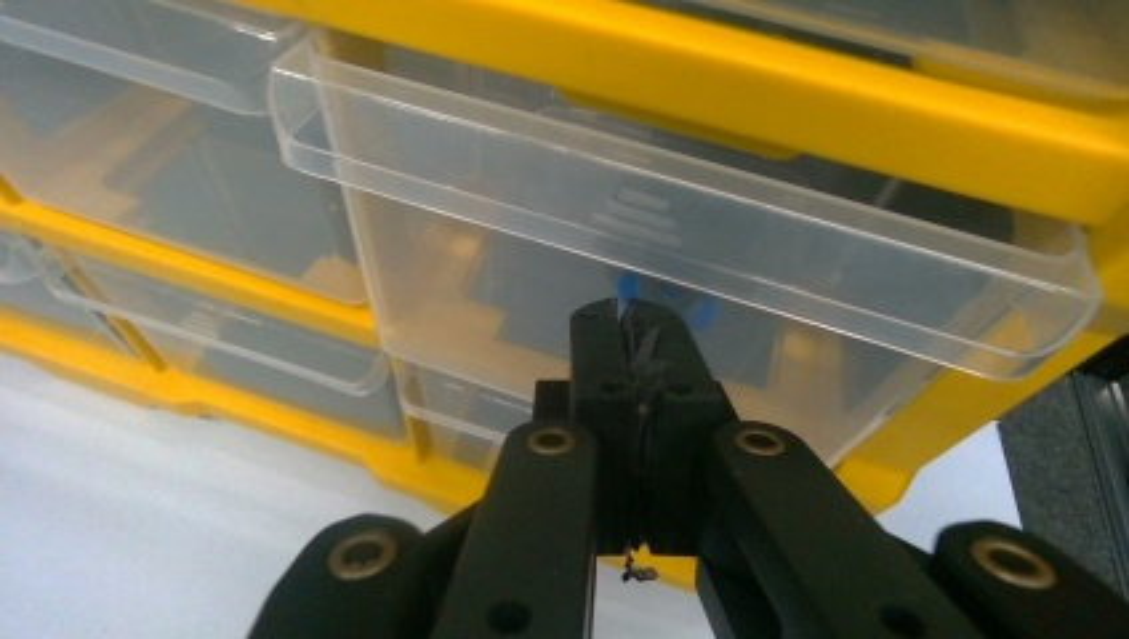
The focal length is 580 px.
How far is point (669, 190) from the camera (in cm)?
8.7
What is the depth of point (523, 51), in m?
0.084
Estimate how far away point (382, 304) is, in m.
0.149
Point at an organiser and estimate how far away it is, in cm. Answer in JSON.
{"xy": [595, 206], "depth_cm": 9.4}
